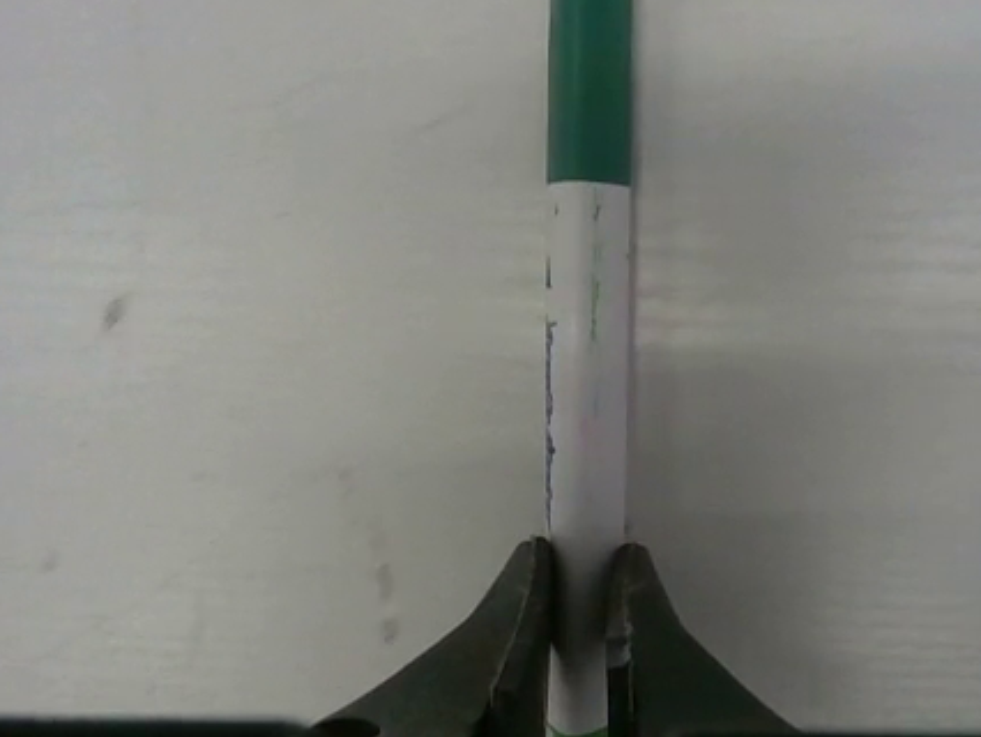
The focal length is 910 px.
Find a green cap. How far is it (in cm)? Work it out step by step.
Position in the image: (590, 35)
Edges: (549, 72), (629, 72)
Apparent size = 629 - 549 = 80 px
True size ~ 1.2 cm
Depth = focal length * true size / apparent size = 910 * 1.2 / 80 = 13.7 cm
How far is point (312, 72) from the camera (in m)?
0.145
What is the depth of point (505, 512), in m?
0.156
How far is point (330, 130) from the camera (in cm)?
14.6
